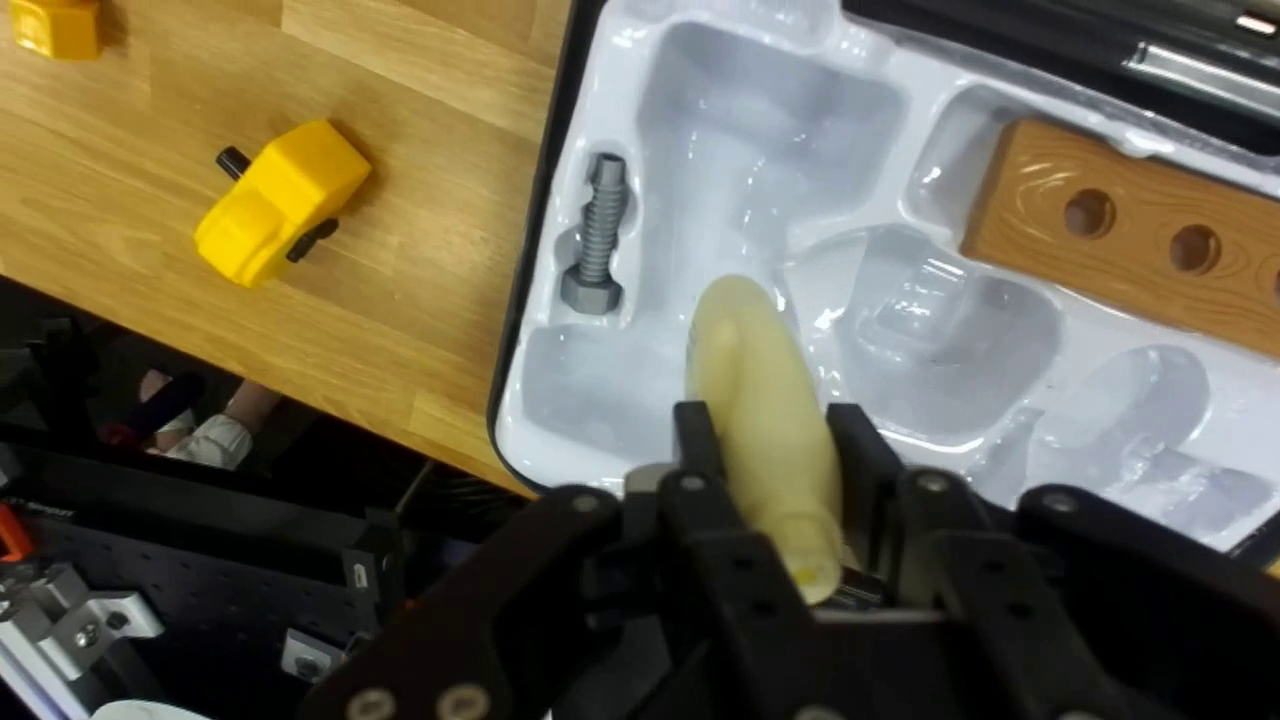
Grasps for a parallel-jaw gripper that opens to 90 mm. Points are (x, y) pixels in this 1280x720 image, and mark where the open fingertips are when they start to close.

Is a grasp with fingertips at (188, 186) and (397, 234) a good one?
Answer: Yes

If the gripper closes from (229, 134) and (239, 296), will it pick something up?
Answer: No

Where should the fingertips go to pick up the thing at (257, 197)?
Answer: [[244, 148], [355, 251]]

